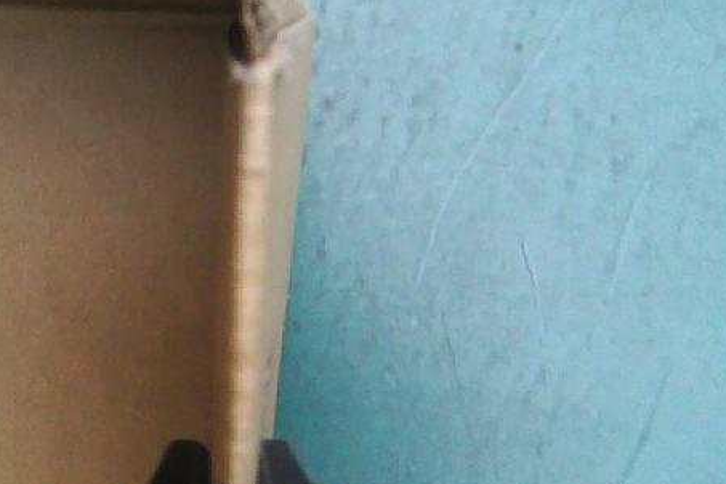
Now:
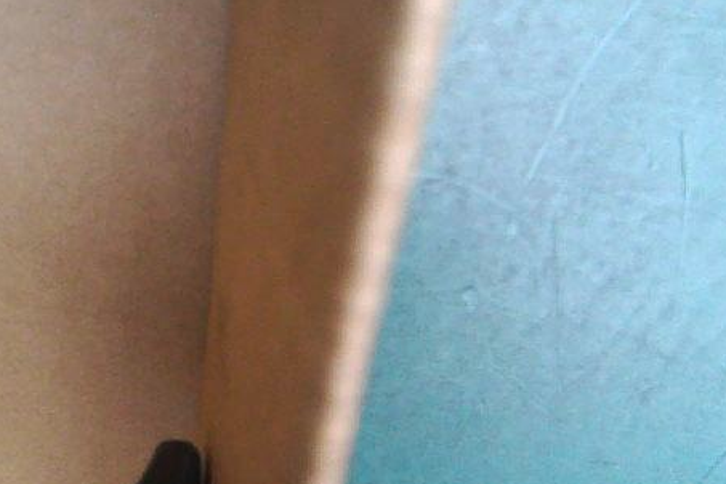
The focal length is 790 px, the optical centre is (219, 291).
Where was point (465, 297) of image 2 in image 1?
[387, 376]
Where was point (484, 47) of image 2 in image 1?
[372, 193]
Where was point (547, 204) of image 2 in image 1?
[435, 301]
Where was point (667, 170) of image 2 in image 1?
[517, 270]
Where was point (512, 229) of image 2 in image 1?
[413, 322]
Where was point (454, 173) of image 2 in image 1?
[365, 283]
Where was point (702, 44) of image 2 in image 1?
[523, 180]
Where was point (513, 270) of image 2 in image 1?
[419, 353]
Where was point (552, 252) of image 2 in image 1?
[445, 337]
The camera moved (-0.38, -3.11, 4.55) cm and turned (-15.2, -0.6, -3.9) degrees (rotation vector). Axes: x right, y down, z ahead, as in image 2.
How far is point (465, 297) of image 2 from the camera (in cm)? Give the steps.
Match in image 1: (387, 376)
Lens distortion: small
Corrected for the turn = (387, 376) rotated by (15.2, 0.6, 3.9) degrees = (398, 177)
Disparity in y = 177 - 297 = -120 px
Pixels from centre = 177 - 291 = -114 px
Depth = (focal length × move down - pixels from centre × move ahead) / disparity = (790 × (-3.11) - (-114) × 4.55) / (-120) = (-2456.9 - (-518.7)) / (-120) = -1938.2 / (-120) = 16.2 cm
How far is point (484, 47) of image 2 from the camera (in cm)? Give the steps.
Match in image 1: (372, 193)
Lens distortion: small
Corrected for the turn = (372, 193) rotated by (15.2, 0.6, 3.9) degrees = (406, -21)
Disparity in x = 406 - 484 = -78 px
Pixels from centre = 406 - 219 = 187 px
Depth = (focal length × move right - pixels from centre × move ahead) / disparity = (790 × (-0.38) - 187 × 4.55) / (-78) = (-300.2 - 850.85) / (-78) = -1151.05 / (-78) = 14.8 cm
